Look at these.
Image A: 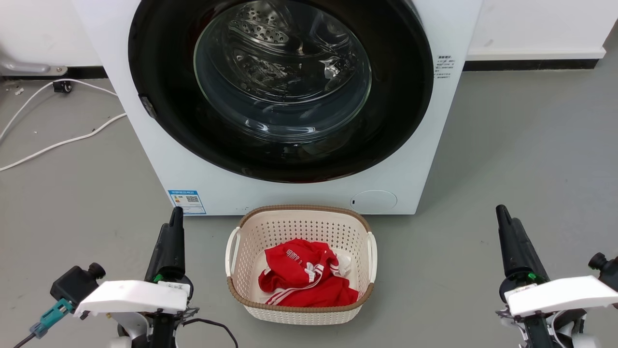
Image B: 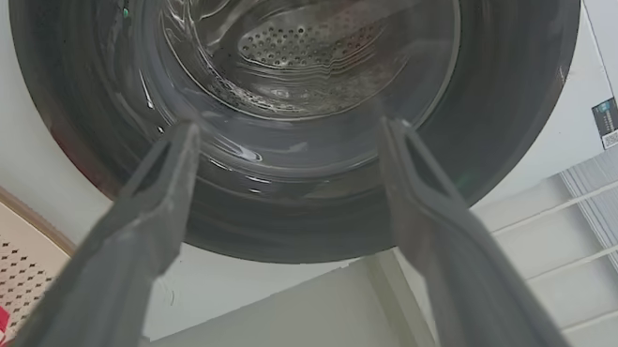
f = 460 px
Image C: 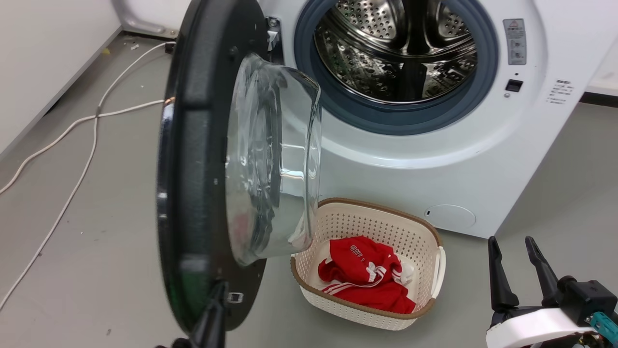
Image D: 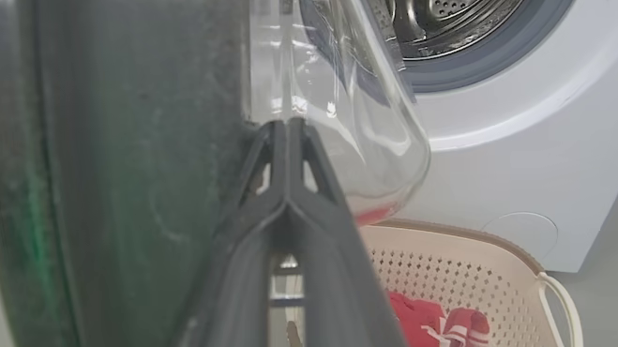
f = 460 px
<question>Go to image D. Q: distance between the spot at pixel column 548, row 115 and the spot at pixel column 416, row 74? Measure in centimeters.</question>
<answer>17.0</answer>
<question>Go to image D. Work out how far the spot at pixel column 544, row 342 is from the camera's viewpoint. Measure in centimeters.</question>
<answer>54.6</answer>
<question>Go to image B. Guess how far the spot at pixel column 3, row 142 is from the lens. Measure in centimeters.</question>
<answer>49.5</answer>
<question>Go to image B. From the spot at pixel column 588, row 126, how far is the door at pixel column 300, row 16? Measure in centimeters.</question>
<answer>34.5</answer>
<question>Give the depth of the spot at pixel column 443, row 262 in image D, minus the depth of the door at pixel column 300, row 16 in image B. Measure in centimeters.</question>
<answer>19.5</answer>
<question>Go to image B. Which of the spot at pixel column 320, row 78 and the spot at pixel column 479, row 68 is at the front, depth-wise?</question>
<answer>spot at pixel column 479, row 68</answer>
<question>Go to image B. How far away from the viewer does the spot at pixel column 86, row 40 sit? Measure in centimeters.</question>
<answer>39.8</answer>
